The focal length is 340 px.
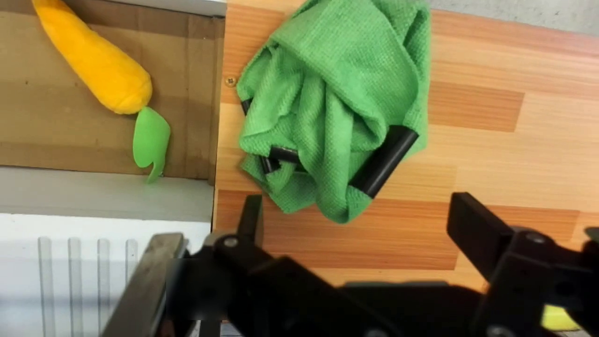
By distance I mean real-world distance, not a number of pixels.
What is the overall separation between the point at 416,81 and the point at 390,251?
0.139 meters

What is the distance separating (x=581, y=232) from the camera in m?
0.301

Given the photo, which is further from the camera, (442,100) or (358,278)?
(358,278)

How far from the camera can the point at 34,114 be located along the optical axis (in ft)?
0.986

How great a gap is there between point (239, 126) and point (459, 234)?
150mm

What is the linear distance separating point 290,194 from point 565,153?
0.748ft

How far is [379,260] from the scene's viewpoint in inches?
11.03

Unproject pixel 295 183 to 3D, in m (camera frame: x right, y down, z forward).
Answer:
(-0.003, 0.010, 0.237)

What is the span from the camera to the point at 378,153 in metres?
0.217

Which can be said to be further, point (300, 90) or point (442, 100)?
point (442, 100)

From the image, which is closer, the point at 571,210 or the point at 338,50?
the point at 338,50

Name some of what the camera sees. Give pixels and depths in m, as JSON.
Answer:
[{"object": "yellow carrot-like toy", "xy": [105, 75], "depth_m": 0.266}, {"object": "towel", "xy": [337, 70], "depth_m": 0.202}]

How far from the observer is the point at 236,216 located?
249 millimetres

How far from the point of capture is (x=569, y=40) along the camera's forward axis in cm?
25.6

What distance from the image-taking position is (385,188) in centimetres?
26.6

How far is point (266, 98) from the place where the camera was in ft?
0.688

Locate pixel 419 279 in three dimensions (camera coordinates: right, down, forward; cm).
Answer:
(10.1, 9.3, 28.9)

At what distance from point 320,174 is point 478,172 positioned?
0.465 ft
